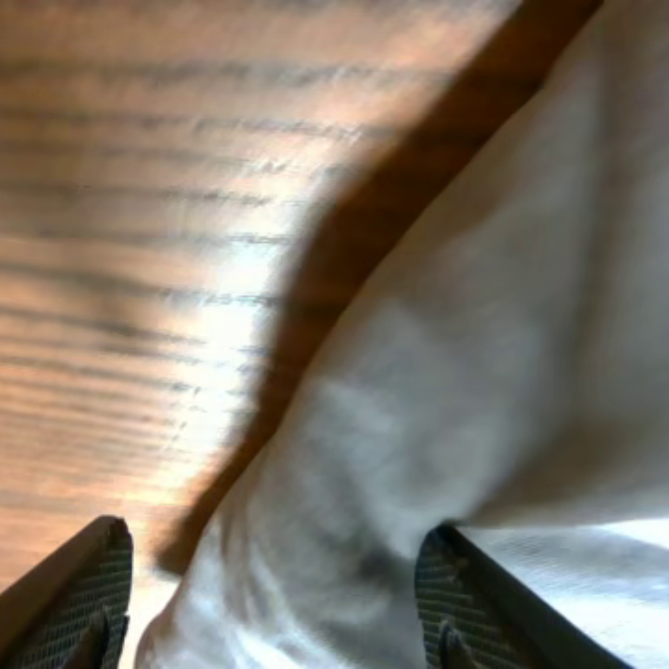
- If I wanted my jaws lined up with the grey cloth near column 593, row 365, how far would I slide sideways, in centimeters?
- Right by 4.5 centimeters.
